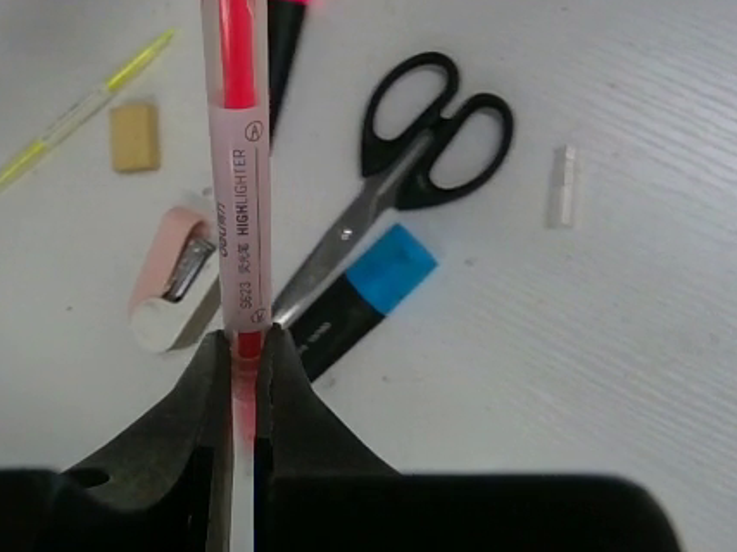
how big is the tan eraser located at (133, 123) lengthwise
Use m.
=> 0.035 m
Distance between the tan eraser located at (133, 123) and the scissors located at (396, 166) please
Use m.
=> 0.132 m
